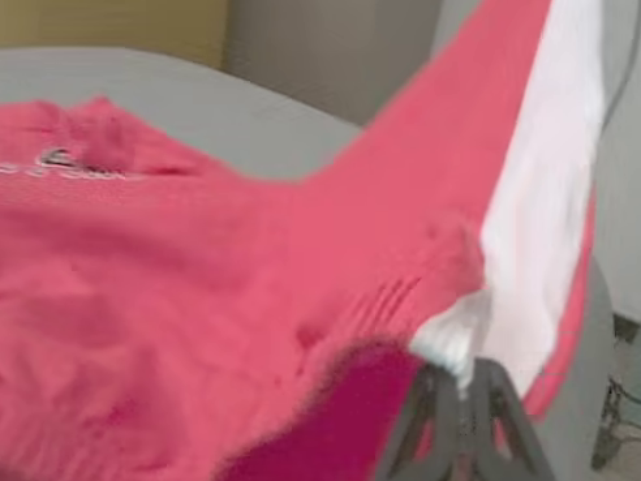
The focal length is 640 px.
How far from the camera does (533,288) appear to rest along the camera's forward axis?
0.123 m

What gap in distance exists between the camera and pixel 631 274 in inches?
41.71

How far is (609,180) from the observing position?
102.7cm

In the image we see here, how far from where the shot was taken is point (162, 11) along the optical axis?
2.615ft

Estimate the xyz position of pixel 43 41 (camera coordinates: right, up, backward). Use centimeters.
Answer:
(-26.5, 19.2, -71.8)

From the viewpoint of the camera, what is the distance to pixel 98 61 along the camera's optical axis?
0.608m

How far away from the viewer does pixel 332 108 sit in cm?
92.7

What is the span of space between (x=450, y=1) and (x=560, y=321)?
1035mm

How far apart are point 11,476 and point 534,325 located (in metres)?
0.146

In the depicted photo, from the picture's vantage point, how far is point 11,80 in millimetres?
507

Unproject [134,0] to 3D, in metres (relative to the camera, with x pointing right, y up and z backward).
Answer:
(-0.189, 0.251, -0.762)

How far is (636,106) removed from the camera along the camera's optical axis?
97.7 centimetres

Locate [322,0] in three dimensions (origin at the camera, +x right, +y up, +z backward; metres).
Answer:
(0.008, 0.309, -0.888)

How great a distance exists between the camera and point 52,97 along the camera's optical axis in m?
0.486

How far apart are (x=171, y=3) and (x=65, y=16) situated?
13.2cm
